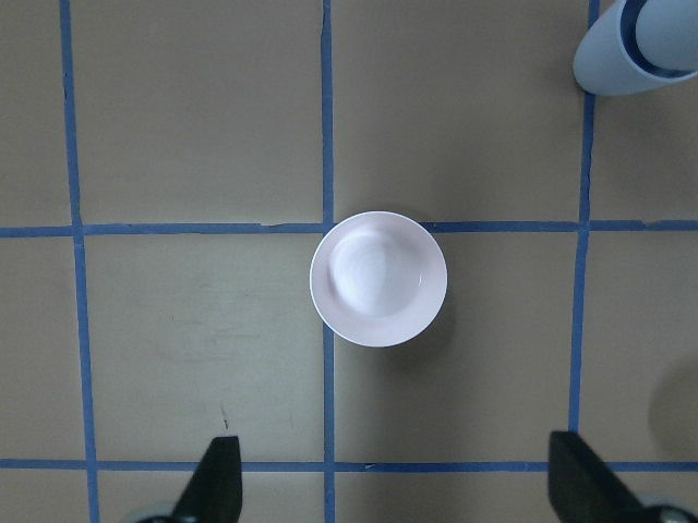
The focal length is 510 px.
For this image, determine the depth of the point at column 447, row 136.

Approximately 18.3 in

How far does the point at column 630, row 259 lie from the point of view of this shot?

Approximately 18.7 in

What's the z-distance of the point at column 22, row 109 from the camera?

Approximately 18.4 in

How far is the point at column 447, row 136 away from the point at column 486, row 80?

Approximately 2.4 in

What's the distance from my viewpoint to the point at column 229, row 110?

Approximately 18.3 in

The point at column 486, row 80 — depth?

Approximately 18.0 in

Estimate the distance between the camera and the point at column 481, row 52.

Approximately 17.8 in

